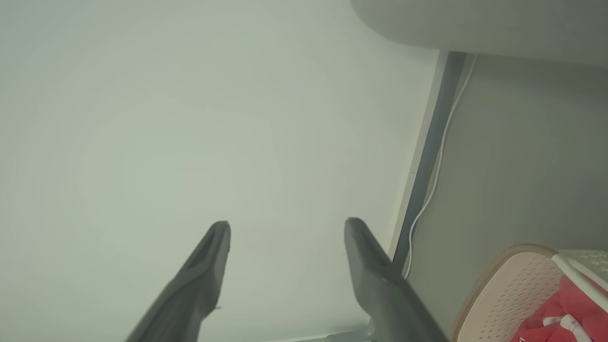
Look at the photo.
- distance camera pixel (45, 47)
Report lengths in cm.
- ~43.4 cm
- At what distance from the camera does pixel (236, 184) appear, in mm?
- ~629 mm
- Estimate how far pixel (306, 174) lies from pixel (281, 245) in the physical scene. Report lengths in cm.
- ~20.0 cm
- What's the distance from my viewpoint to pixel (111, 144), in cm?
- ~53.0 cm
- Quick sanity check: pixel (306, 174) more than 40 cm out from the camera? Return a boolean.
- true
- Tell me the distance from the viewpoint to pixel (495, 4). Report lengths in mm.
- ~206 mm
